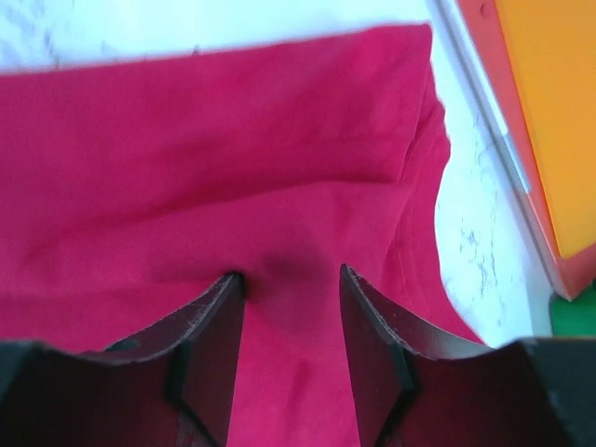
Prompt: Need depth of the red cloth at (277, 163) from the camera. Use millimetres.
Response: 194

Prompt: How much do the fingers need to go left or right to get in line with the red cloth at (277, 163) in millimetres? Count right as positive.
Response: -7

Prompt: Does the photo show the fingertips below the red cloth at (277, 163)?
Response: yes

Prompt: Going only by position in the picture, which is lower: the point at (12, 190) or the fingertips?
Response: the fingertips

